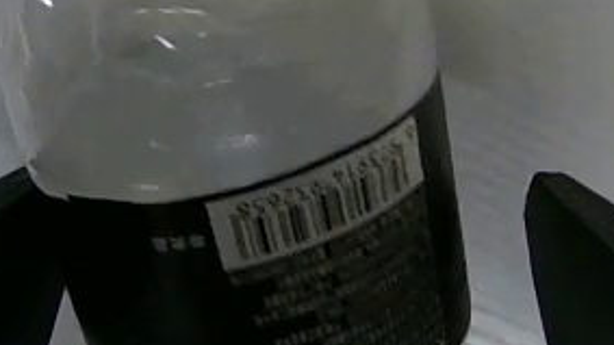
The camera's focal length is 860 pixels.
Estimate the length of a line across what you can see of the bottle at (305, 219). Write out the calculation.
Actual size ≈ 6.1 cm
Edges: (69, 284), (452, 180)
Size in the image = √((452 - 69)² + (284 - 180)²) = 397 px
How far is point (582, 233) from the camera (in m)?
0.117
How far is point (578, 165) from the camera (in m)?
0.180
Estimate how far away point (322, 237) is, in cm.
12.0
